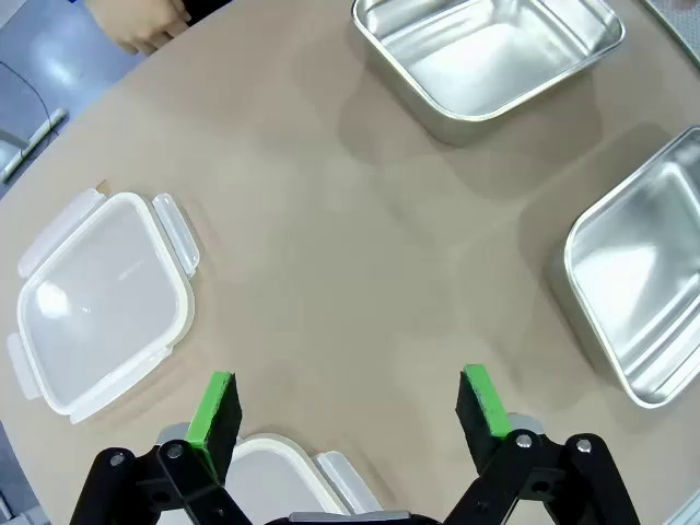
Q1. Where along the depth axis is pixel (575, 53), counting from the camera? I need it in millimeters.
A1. 253 millimeters

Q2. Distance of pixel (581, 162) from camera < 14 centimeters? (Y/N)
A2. N

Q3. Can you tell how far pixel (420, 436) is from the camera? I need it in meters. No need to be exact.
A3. 0.24 meters

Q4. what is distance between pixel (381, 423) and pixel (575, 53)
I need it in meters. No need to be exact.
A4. 0.32 meters

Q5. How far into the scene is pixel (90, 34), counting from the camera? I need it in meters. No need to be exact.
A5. 1.41 meters

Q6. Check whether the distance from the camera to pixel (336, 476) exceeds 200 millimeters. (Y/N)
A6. Y

